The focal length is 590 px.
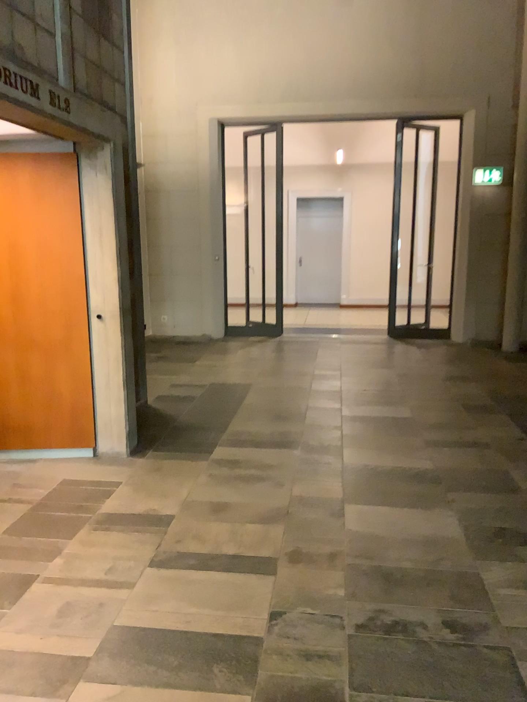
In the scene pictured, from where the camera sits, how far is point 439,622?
2250 mm

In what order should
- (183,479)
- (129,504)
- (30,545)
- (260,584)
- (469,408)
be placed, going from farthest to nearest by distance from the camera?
(469,408), (183,479), (129,504), (30,545), (260,584)

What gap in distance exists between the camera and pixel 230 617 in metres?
2.29

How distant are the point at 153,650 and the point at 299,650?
0.53m

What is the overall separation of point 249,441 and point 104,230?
1.78m

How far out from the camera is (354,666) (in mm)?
2033

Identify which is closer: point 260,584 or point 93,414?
point 260,584

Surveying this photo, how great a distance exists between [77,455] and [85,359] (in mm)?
665

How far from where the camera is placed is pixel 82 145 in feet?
11.9

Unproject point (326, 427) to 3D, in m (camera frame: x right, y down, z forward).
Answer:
(0.50, 0.65, 4.51)

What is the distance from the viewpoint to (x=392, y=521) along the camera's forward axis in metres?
3.04

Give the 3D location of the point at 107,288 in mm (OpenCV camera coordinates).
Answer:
(-1016, -362, 3826)

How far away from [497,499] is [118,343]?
99.5 inches

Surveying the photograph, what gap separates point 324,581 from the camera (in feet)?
8.26

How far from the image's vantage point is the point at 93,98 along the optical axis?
13.1ft

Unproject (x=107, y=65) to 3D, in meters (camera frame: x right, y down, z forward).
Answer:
(-1.17, -2.09, 4.39)

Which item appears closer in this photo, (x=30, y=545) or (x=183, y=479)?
(x=30, y=545)

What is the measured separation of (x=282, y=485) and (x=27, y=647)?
1.70 meters

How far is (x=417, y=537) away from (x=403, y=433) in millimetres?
1536

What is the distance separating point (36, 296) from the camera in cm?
385

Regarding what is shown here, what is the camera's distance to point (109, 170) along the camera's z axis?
371cm

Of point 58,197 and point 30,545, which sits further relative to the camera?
point 58,197

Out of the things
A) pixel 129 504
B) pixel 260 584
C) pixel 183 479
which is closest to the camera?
pixel 260 584
